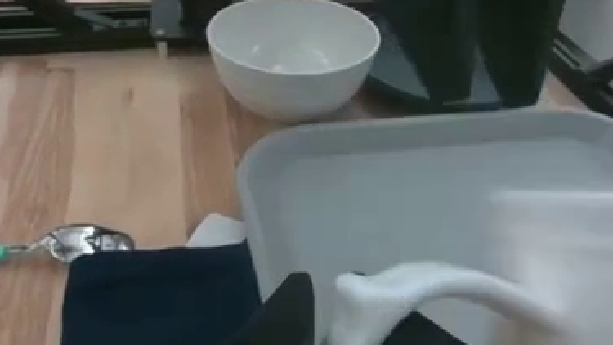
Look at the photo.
Right or left — which way should the gripper go to line up with the dark navy napkin near x=159, y=304?
[A] left [B] right
Answer:
[A] left
On which side of the gripper's jaws does the tray near x=365, y=192 appear in the photo, left or right?
[A] left [B] right
Answer:
[B] right
To be placed on the tray near x=365, y=192, does the dark navy napkin near x=159, y=304 have to go down or up in the frame?
[A] up [B] down
Answer:
[A] up
